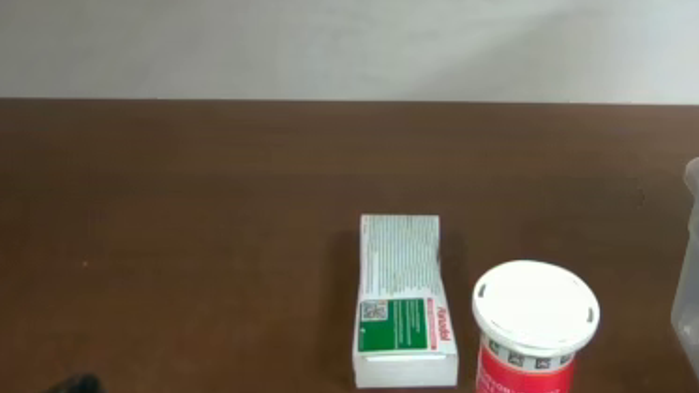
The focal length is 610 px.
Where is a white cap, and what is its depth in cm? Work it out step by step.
Location: (535, 302)
Endpoints: (480, 280), (590, 336)
Span in pixels = √((590 - 480)² + (336 - 280)²) = 123 px
Physical span ≈ 3.2 cm
Distance from the camera = focal length × physical span / span in pixels = 610 × 3.2 / 123 = 15.9 cm
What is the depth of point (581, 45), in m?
0.595
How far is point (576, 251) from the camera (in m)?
0.408
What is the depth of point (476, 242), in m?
0.418
